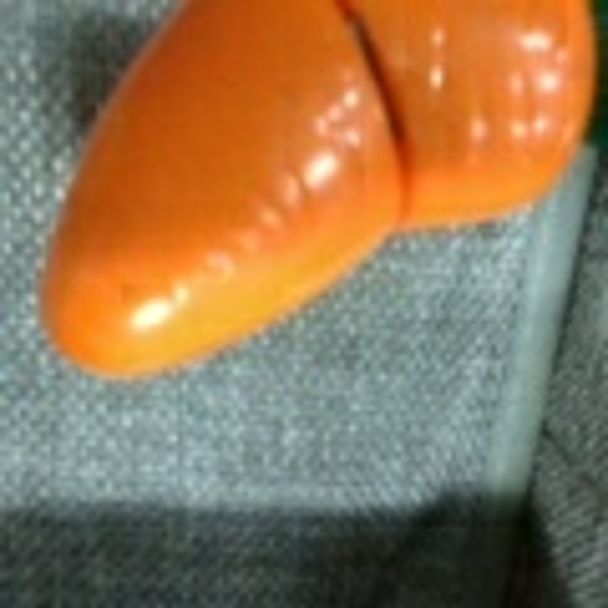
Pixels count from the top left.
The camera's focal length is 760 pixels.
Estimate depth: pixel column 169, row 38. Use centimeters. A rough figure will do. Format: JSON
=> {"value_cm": 8}
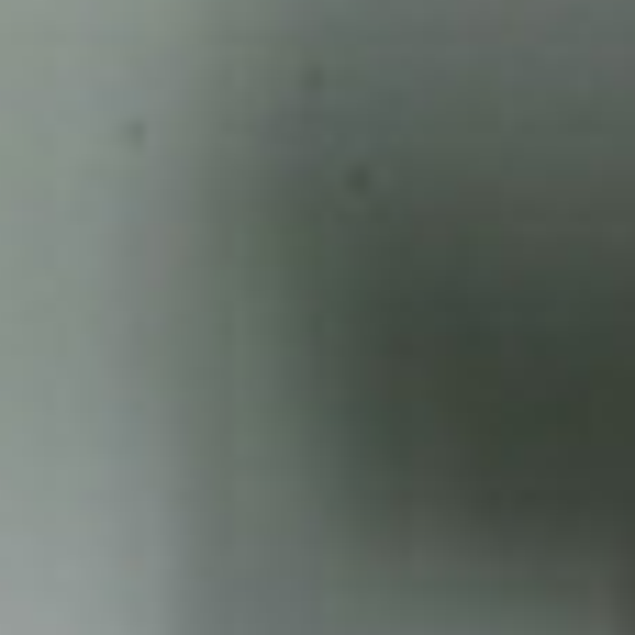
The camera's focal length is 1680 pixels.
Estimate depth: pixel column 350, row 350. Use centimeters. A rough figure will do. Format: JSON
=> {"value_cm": 23}
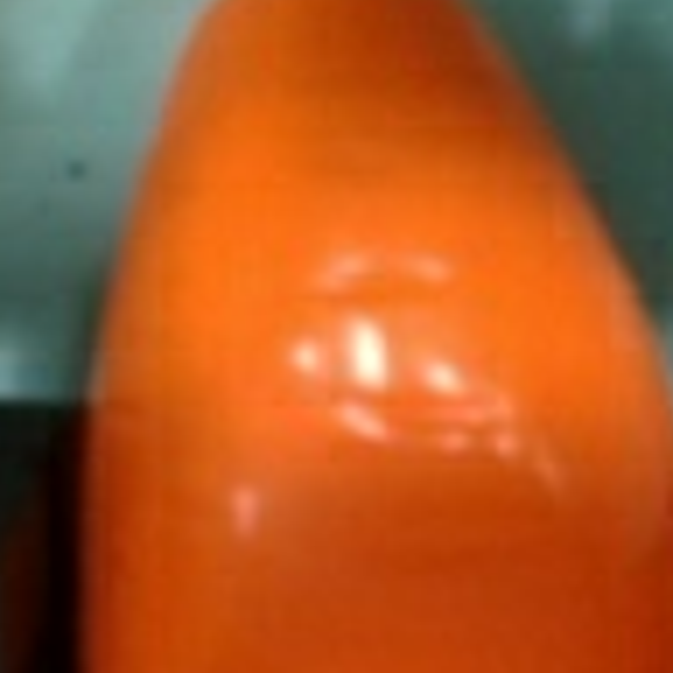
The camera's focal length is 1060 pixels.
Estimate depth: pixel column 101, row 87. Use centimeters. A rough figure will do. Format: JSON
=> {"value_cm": 6}
